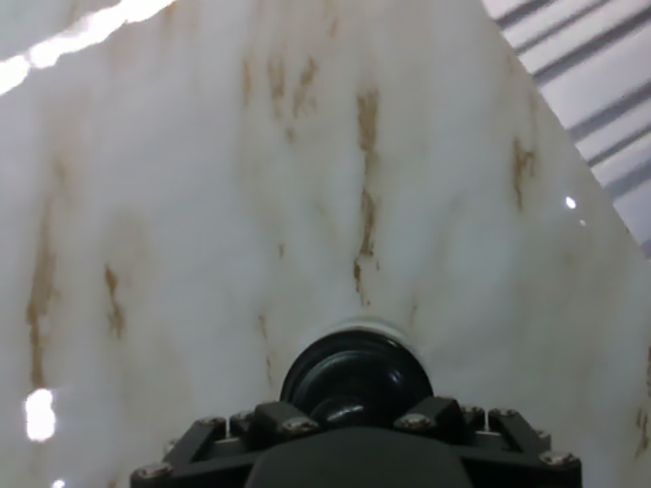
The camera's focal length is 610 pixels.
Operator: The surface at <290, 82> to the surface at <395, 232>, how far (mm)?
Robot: 112 mm
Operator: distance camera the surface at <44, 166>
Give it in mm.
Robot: 383 mm
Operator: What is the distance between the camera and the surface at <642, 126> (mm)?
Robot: 358 mm
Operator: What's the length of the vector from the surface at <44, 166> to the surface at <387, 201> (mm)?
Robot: 207 mm
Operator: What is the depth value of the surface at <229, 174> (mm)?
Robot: 374 mm
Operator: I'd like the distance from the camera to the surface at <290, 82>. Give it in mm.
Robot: 375 mm
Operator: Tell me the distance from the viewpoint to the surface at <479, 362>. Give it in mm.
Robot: 354 mm
